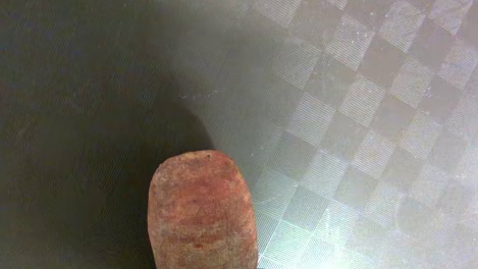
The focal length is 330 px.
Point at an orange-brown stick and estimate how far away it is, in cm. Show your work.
Position in the image: (201, 216)
Edges: (155, 257), (256, 248)
Size in the image = √((256 − 155)² + (257 − 248)²) = 101 px
Physical size ≈ 2.5 cm
Distance = focal length × physical size / size in the image = 330 × 2.5 / 101 = 8.2 cm
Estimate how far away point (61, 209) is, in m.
0.091
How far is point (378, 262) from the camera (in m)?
0.112
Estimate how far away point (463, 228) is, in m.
0.117
